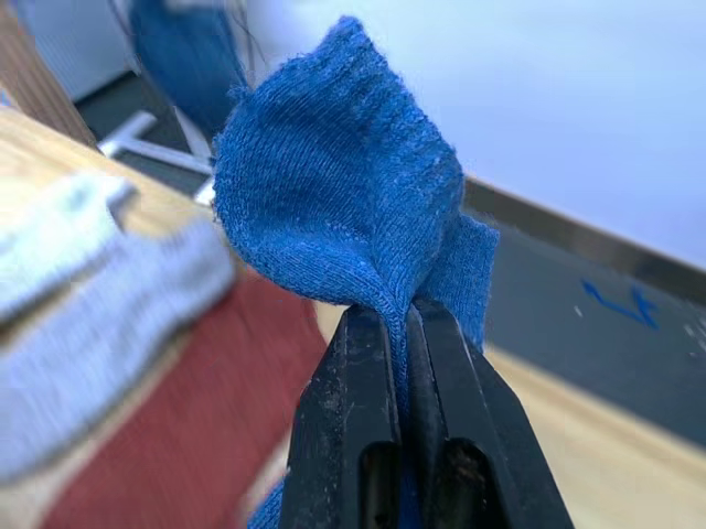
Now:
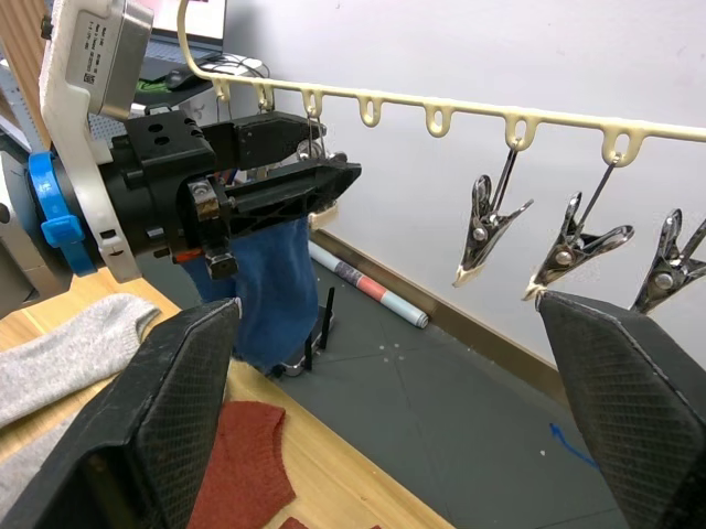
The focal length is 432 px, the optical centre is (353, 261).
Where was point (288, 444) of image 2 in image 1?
[322, 315]
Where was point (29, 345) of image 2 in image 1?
out of view
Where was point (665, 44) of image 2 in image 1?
out of view
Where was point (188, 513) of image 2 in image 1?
on the gripper
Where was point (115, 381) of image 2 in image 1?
on the gripper
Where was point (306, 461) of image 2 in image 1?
hidden
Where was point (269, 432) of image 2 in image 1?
[296, 304]
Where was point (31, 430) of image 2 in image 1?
[8, 341]
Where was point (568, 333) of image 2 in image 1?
on the gripper
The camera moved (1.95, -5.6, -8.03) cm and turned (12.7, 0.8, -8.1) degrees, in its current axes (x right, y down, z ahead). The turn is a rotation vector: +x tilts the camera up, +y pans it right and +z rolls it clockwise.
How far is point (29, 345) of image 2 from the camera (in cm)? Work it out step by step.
In image 1: out of view, so can't triangulate
Depth by eye ~ 38.6 cm
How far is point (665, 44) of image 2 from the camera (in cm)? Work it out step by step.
In image 1: out of view, so can't triangulate
Depth by eye ~ 67.4 cm
